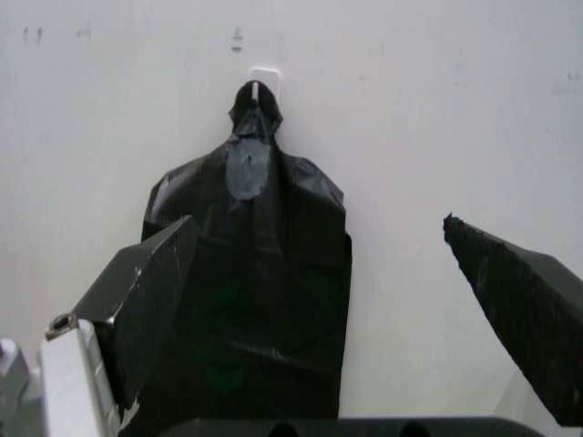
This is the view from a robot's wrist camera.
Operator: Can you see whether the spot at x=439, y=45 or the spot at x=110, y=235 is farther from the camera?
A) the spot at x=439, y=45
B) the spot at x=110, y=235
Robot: B) the spot at x=110, y=235
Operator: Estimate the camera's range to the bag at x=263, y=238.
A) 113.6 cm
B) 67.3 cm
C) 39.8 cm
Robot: C) 39.8 cm
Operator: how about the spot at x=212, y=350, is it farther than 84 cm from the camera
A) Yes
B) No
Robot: B) No
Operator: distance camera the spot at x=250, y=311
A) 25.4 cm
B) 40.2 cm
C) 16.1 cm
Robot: B) 40.2 cm
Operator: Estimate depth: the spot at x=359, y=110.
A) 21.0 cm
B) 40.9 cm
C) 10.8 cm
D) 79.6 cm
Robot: B) 40.9 cm
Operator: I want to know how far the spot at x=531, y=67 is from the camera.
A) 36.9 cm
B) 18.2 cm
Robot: A) 36.9 cm
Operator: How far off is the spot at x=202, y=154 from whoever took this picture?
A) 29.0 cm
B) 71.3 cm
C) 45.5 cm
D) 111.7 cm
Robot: C) 45.5 cm
